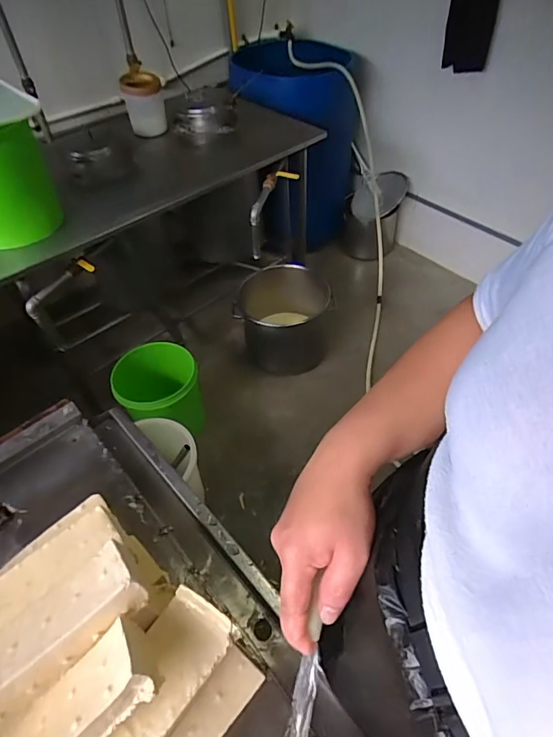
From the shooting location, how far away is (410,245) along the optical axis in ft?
7.655

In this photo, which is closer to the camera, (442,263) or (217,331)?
(217,331)

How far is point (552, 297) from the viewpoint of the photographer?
0.829 feet

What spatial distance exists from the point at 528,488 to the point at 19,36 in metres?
2.258

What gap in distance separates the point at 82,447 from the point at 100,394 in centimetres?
124.5

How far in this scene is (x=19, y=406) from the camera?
1.746 meters

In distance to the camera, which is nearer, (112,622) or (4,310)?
(112,622)

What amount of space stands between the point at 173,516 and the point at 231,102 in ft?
5.106

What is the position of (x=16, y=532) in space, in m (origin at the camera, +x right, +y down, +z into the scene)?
(-0.395, 0.250, 0.686)

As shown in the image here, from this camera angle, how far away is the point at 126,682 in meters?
0.430

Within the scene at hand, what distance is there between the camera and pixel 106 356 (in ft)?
6.571

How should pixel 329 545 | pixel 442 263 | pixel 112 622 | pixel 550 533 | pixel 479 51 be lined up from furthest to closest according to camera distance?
pixel 442 263 > pixel 479 51 > pixel 112 622 > pixel 329 545 > pixel 550 533

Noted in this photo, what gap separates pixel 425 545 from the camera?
0.946 feet

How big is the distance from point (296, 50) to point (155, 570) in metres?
2.197

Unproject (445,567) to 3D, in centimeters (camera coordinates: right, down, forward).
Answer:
(9.9, 11.7, 26.4)

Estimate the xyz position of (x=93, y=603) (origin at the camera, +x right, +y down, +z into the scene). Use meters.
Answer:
(-0.198, 0.254, 0.488)

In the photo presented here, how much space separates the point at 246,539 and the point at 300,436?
1.404ft

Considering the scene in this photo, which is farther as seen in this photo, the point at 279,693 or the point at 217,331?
the point at 217,331

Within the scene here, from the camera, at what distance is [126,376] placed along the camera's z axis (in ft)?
5.177

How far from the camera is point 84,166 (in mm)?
1468

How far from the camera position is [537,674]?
7.26 inches

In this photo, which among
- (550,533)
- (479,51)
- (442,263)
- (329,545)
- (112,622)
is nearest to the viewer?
(550,533)

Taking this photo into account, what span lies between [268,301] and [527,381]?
178.3 cm
